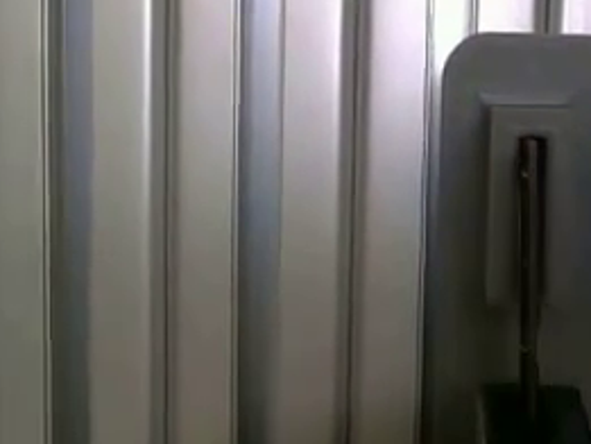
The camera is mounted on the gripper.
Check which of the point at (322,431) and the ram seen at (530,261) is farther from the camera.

the point at (322,431)

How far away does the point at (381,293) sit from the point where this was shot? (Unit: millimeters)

192 mm

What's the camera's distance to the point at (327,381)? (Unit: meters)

0.197 m

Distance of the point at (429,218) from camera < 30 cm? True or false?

true

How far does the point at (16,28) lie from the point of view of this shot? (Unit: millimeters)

196 mm

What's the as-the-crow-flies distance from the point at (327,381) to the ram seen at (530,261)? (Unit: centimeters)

5.4 cm

